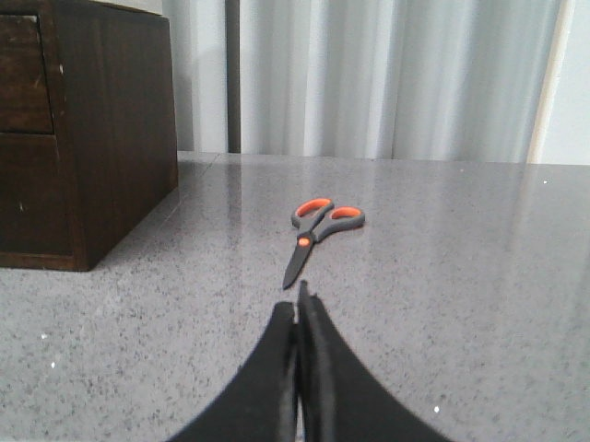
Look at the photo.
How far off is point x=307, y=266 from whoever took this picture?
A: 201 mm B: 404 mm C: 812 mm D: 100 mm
B: 404 mm
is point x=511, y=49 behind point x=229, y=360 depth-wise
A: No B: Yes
B: Yes
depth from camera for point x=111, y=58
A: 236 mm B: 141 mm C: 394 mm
C: 394 mm
